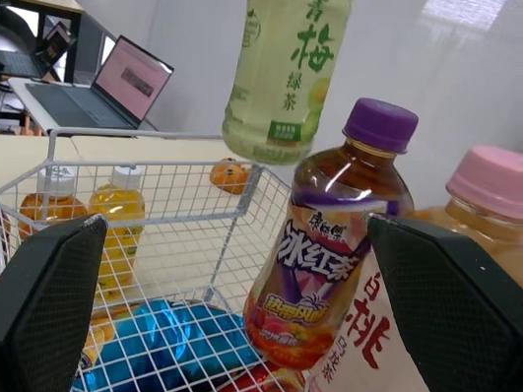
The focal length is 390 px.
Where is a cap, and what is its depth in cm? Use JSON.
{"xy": [381, 124], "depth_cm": 19.2}
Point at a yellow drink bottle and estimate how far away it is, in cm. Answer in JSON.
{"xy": [119, 200], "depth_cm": 37.1}
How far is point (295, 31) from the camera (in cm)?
20.1
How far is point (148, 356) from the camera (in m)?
0.270
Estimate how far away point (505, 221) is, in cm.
14.1
